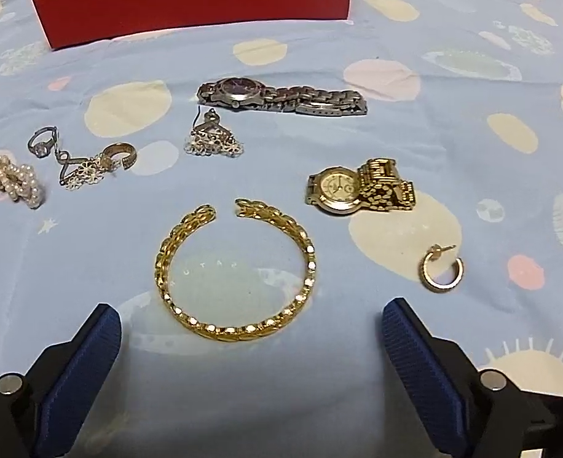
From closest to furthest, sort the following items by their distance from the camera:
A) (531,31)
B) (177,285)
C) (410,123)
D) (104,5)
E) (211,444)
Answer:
(211,444)
(177,285)
(410,123)
(104,5)
(531,31)

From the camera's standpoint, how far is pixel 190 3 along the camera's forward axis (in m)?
0.228

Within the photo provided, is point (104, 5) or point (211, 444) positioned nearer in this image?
point (211, 444)

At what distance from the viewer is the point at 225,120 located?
187 millimetres

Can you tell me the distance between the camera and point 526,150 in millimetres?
176

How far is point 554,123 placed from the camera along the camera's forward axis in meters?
0.190

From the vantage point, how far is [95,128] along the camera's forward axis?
186 mm

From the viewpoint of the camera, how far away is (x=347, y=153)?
17.3 centimetres

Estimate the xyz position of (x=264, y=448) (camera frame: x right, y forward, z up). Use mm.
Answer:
(-4, 106, -70)

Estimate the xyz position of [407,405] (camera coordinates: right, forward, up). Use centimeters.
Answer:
(4.3, 11.3, -6.0)

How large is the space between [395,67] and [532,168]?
0.104 metres

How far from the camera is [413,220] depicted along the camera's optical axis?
153 mm

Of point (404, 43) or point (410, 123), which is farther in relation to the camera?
point (404, 43)

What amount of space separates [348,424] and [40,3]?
1.046 ft

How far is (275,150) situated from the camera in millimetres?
175

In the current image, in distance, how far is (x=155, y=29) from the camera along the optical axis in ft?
0.798

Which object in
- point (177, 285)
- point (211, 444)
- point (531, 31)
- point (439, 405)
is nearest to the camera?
point (439, 405)

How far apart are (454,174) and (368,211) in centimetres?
5.1

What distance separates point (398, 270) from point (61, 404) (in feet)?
0.396

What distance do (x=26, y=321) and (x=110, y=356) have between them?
0.175ft

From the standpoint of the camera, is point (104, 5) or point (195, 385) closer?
point (195, 385)

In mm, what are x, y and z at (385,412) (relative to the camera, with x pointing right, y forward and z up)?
(35, 112, -61)

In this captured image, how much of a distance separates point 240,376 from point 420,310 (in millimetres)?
68
